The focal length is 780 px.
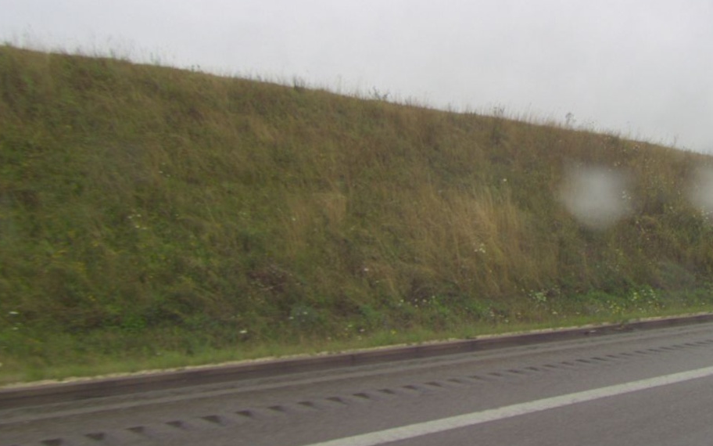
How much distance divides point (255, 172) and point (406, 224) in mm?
3175

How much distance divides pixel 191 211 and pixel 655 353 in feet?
26.7

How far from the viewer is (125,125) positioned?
15.2 metres

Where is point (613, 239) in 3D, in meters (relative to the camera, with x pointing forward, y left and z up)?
(18.93, -6.46, -0.40)

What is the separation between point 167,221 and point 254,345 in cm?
325

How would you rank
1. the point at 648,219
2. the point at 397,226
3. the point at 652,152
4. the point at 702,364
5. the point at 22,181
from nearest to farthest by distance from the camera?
the point at 702,364, the point at 22,181, the point at 397,226, the point at 648,219, the point at 652,152

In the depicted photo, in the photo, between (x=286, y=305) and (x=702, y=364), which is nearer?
(x=702, y=364)

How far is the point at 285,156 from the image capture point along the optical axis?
54.4ft

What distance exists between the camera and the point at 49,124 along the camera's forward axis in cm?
1455

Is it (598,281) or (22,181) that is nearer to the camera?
(22,181)

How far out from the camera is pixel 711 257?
20205mm

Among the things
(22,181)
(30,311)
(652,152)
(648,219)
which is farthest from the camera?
(652,152)

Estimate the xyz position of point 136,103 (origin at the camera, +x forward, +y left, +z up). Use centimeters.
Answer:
(1637, 440, 232)

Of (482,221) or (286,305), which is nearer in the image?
(286,305)

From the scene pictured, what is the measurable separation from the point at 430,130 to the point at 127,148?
8.53 metres

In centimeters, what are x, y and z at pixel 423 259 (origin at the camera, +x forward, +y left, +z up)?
(1497, -131, -67)

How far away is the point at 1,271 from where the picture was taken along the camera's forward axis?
11032mm

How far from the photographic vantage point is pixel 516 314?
1455cm

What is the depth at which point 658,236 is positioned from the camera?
20.3 meters

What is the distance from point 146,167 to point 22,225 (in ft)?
9.27

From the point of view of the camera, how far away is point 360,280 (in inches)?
546

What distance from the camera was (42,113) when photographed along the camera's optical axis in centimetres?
1477

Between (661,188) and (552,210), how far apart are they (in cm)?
510
